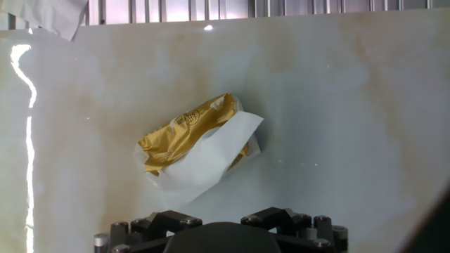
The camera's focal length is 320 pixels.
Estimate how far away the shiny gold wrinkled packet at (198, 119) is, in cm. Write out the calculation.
Real span ≈ 13.2 cm
Edge pixels: (148, 157), (231, 95)
Apparent span = √((231 − 148)² + (157 − 95)²) = 104 px
Depth = focal length × real span / apparent span = 320 × 13.2 / 104 = 40.6 cm
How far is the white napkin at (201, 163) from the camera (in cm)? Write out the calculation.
Real span ≈ 12.6 cm
Edge pixels: (160, 192), (257, 127)
Apparent span = √((257 − 160)² + (192 − 127)²) = 117 px
Depth = focal length × real span / apparent span = 320 × 12.6 / 117 = 34.5 cm
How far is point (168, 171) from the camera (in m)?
0.376
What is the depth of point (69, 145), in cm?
42.3
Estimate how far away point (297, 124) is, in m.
0.430
